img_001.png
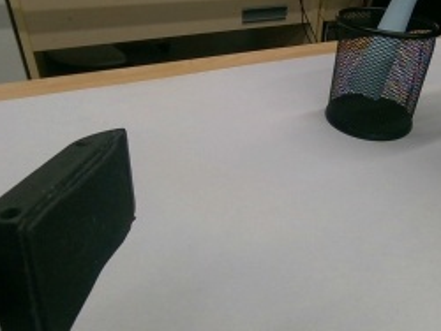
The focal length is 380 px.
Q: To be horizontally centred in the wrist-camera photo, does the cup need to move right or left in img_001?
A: Left.
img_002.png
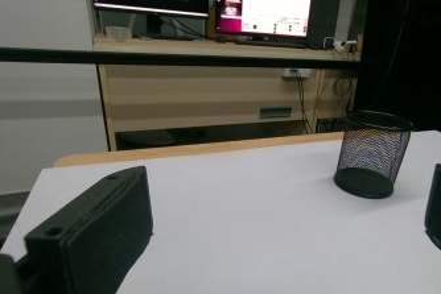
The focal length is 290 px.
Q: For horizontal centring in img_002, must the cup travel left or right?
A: Left.
